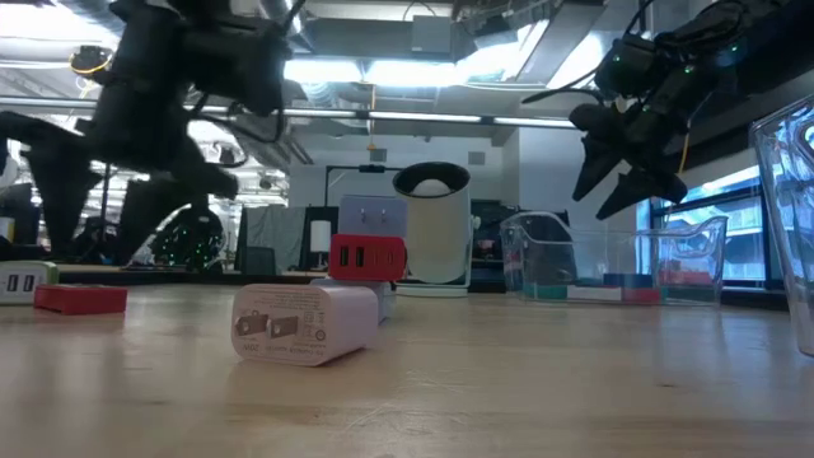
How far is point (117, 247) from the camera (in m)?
0.328
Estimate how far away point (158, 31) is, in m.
0.331
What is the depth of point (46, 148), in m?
0.326
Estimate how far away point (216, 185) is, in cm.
32.3
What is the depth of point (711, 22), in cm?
46.1
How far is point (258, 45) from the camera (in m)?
0.323
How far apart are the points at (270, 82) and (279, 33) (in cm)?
4.1
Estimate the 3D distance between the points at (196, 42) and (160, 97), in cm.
5.5
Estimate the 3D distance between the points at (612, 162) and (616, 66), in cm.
14.2
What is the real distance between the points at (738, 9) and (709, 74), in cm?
6.7
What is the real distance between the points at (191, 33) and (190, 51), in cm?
1.5
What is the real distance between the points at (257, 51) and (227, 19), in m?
0.053
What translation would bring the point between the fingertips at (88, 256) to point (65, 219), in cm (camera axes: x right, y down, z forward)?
-1.9, -3.0, 0.0
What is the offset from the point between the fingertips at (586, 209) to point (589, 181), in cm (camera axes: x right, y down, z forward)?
-1.1, -3.3, -3.2
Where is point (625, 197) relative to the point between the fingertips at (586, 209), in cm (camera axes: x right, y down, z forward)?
4.7, -1.5, -0.7
